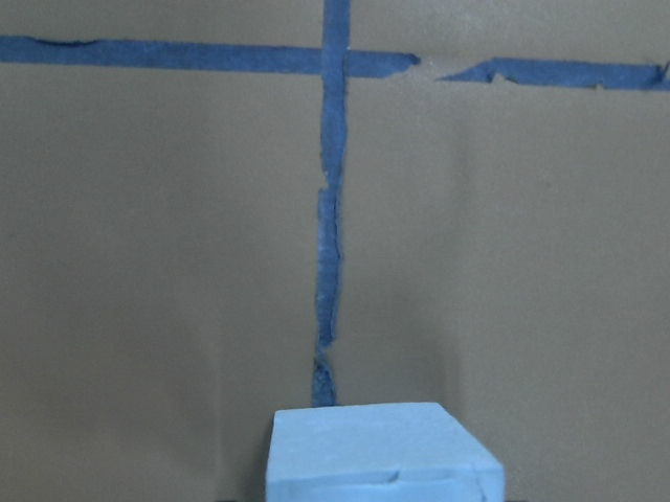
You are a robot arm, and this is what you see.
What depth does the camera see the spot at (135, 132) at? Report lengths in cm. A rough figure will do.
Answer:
18 cm
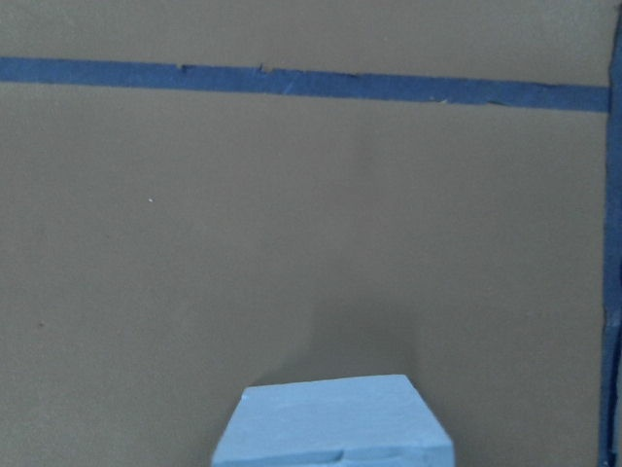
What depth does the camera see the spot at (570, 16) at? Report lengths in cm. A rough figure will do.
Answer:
17 cm
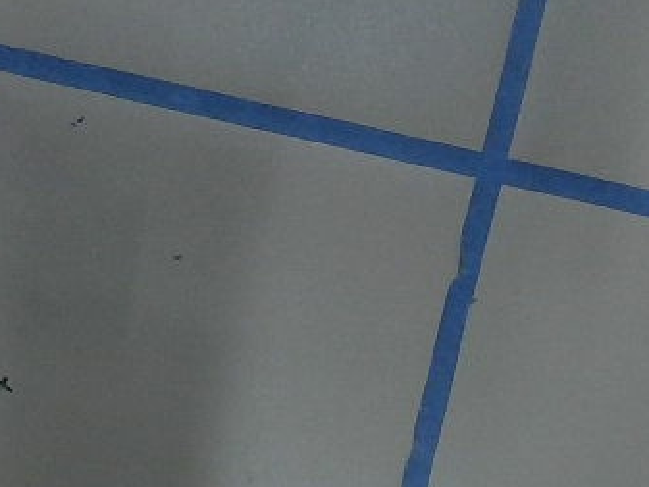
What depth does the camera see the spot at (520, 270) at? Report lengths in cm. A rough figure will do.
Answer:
35 cm
